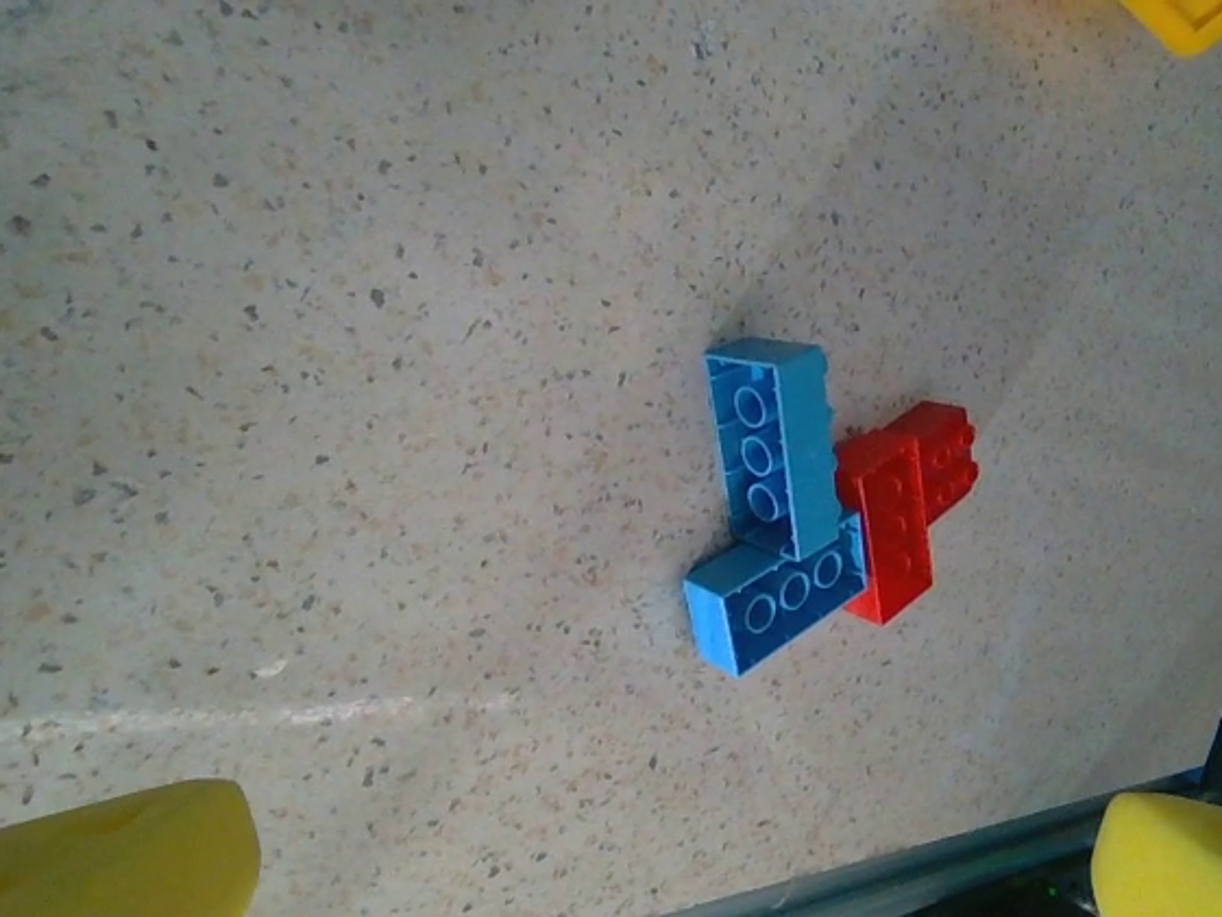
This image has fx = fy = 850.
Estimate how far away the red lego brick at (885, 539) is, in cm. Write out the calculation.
True size: about 6.9 cm
Edges: (877, 430), (891, 616)
Size in the image = sqrt((891 - 877)^2 + (616 - 430)^2) = 187 px
Depth = focal length * true size / size in the image = 850 * 6.9 / 187 = 31.4 cm
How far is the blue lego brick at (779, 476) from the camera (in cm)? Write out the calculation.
True size: about 6.8 cm
Edges: (763, 341), (789, 557)
Size in the image = sqrt((789 - 763)^2 + (557 - 341)^2) = 218 px
Depth = focal length * true size / size in the image = 850 * 6.8 / 218 = 26.5 cm
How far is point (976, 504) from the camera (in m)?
0.376
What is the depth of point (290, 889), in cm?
22.0
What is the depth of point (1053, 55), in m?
0.330
